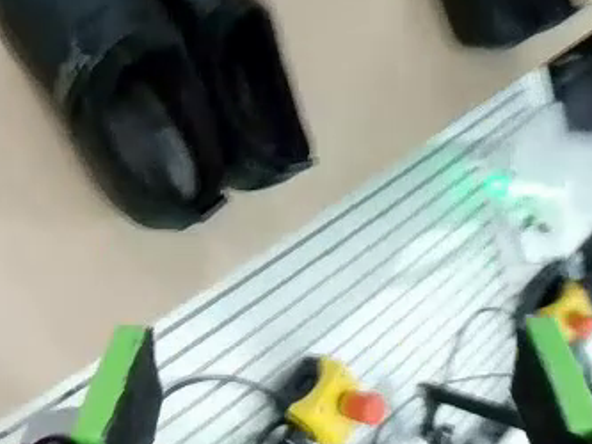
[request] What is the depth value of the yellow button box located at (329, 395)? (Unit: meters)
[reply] 0.689m
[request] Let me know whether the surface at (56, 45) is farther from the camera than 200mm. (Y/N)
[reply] Y
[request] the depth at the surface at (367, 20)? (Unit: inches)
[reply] 22.3in
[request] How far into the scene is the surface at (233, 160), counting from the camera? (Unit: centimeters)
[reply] 40.1cm
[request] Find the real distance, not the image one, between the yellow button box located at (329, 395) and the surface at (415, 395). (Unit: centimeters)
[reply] 22.8cm
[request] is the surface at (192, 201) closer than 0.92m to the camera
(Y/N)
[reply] Y
